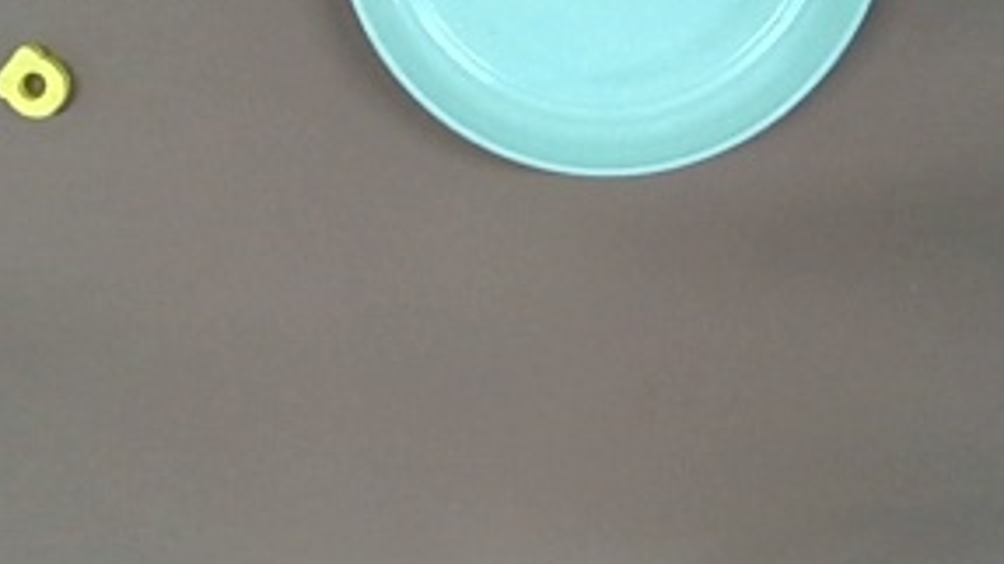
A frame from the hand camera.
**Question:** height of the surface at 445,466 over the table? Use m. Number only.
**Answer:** 0.000

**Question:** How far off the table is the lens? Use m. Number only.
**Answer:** 0.510

